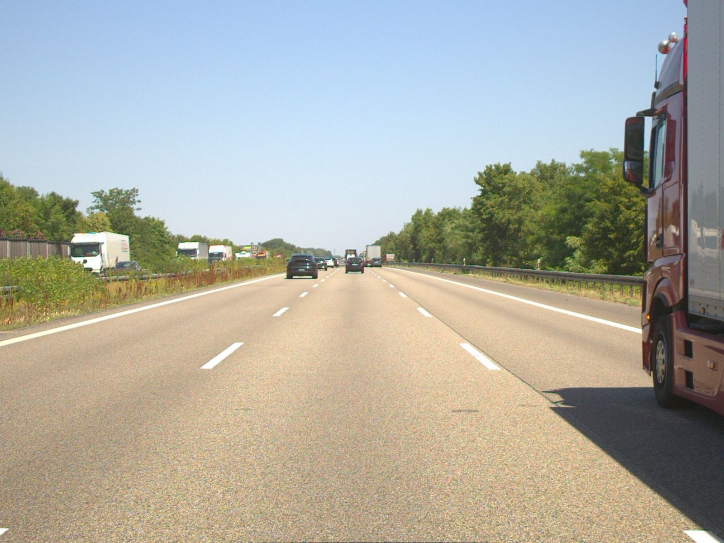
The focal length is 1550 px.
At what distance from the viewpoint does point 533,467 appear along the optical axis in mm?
10751

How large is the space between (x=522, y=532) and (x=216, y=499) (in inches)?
78.0

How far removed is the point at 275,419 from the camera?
13.7 m

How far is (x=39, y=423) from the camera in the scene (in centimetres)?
1322

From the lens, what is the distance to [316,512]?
875cm

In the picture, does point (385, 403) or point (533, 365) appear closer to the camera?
point (385, 403)

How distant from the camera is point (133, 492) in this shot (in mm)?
9488

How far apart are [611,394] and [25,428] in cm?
641

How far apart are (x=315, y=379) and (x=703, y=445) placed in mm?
6644

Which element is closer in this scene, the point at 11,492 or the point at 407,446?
the point at 11,492

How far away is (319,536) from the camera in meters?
8.09

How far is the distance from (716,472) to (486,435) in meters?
2.43

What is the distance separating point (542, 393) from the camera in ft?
53.2

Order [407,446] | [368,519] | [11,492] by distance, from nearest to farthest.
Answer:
1. [368,519]
2. [11,492]
3. [407,446]

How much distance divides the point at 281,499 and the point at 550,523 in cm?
167

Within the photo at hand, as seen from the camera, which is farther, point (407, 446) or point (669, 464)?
point (407, 446)

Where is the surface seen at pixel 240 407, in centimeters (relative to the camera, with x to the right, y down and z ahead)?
(-115, 128, 1474)

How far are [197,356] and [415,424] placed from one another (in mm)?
8592

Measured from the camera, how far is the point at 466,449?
460 inches

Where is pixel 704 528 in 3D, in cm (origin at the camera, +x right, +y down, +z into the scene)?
(187, 139, 845)

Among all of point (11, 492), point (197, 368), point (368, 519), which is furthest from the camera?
point (197, 368)

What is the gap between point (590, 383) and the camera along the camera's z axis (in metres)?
17.6

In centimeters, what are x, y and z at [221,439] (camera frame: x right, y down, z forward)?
(-111, 131, 1225)
